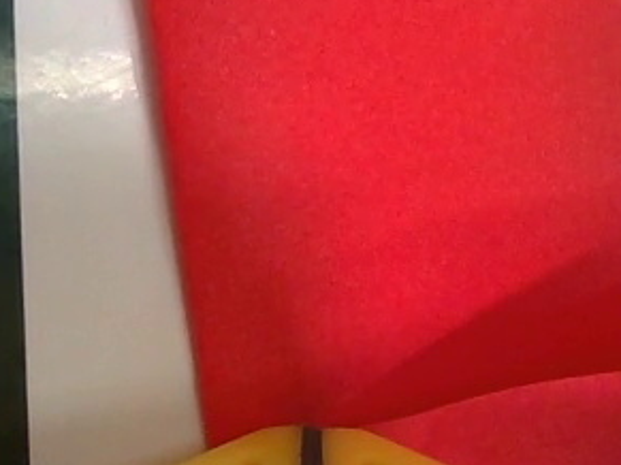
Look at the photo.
Less than 0.05 metres between the lens and point (447, 22)?
Answer:
No
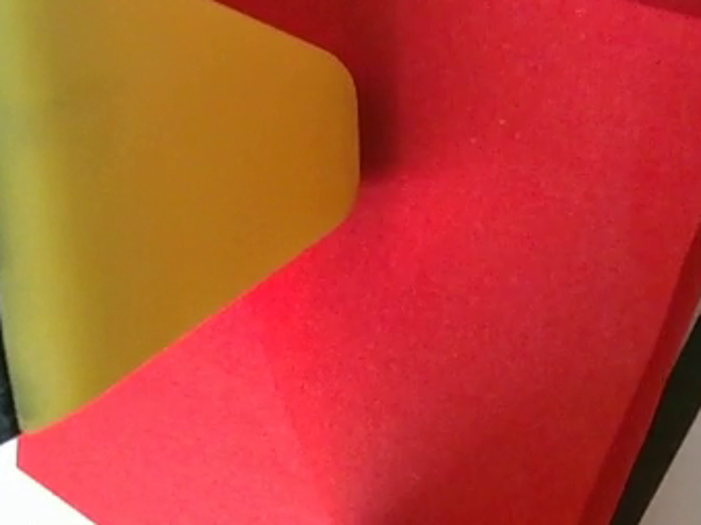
Less than 0.039 metres between the lens and point (360, 27)?
Answer:
No
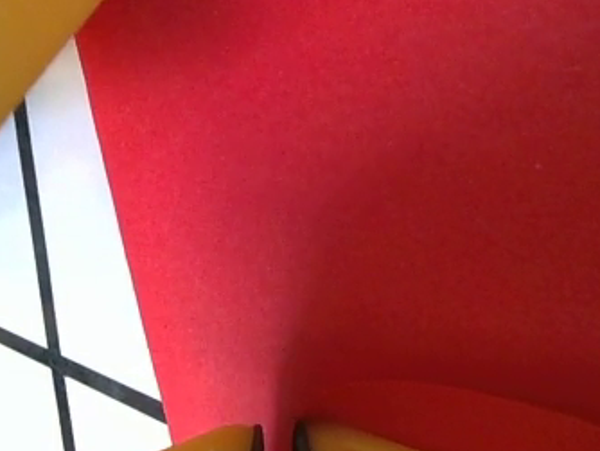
Less than 0.04 metres between the lens and point (557, 252)?
Answer:
No
